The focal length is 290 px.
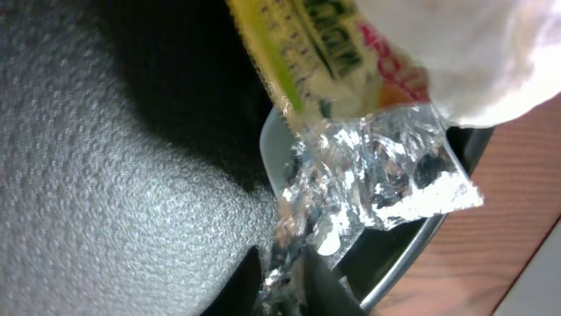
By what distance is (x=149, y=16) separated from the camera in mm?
76

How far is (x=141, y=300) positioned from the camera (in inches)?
4.77

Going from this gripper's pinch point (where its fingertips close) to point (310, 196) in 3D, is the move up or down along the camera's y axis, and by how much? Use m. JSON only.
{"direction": "up", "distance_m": 0.023}

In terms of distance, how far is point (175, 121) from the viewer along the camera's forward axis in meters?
0.090

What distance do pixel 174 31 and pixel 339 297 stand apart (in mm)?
80

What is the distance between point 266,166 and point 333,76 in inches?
1.55

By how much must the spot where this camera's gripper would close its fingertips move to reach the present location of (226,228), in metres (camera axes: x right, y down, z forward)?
(-0.021, -0.006, 0.019)

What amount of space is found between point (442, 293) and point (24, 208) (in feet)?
0.735

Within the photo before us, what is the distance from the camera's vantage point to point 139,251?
11.0 cm

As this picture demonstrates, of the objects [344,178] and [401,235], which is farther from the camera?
[401,235]

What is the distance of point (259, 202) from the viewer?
11.2cm

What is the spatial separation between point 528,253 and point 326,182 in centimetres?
19.3

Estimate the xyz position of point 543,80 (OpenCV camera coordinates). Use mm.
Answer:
(56, -17, 60)

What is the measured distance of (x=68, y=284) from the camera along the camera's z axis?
10.9 centimetres

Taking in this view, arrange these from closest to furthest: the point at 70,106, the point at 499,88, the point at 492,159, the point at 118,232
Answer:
the point at 499,88, the point at 70,106, the point at 118,232, the point at 492,159

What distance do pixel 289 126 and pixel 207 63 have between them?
0.033 metres

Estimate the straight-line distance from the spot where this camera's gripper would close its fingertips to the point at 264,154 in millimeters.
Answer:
35

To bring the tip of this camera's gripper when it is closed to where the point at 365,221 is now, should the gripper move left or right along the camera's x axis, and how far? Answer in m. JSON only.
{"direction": "right", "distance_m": 0.029}

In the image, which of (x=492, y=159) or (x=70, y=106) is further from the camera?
(x=492, y=159)

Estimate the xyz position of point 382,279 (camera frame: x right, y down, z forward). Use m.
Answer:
(0.045, 0.055, 0.128)

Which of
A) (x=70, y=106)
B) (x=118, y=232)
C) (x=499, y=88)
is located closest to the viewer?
(x=499, y=88)

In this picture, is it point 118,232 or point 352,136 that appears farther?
point 118,232

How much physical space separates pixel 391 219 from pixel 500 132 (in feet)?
0.266

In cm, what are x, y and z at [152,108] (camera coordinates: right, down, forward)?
(-4.0, -1.5, 8.7)

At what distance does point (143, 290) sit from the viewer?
4.68 inches

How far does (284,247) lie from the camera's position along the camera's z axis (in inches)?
3.18

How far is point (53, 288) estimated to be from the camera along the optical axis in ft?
0.354
